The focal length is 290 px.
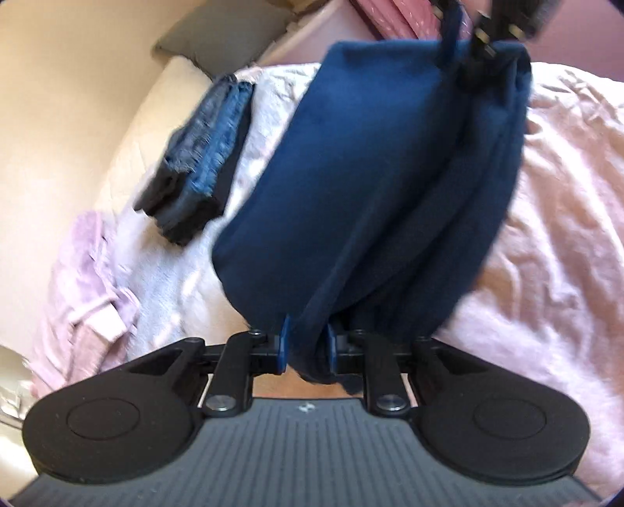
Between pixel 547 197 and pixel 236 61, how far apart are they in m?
1.009

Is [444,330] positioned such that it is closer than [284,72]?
Yes

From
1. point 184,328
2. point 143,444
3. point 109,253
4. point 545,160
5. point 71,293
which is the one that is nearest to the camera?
point 143,444

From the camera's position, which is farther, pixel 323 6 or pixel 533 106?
pixel 323 6

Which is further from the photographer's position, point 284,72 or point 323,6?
point 323,6

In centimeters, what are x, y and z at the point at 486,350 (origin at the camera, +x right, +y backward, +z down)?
(10.5, -14.3, 5.9)

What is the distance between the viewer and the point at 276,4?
781mm

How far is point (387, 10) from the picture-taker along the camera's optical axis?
26.10 inches

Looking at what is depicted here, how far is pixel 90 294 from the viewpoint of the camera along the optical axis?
535 mm

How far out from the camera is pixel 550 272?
131 mm

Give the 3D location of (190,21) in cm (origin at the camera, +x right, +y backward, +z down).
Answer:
(-44.2, -73.4, -83.8)

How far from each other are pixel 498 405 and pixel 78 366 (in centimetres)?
84.5

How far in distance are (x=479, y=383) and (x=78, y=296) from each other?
2.543ft

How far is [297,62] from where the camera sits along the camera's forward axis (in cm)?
74.4

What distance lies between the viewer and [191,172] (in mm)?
462

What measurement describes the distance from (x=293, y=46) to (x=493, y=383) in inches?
35.71

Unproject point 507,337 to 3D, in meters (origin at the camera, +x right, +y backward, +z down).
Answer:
(0.116, -0.137, 0.051)

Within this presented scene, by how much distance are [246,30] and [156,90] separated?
1.249 ft

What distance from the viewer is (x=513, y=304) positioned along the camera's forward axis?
0.470ft

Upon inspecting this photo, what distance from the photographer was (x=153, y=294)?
563 millimetres

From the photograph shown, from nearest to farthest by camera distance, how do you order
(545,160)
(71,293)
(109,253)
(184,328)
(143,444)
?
1. (143,444)
2. (545,160)
3. (184,328)
4. (71,293)
5. (109,253)

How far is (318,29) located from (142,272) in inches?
32.45

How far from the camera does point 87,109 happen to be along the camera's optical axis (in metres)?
0.738
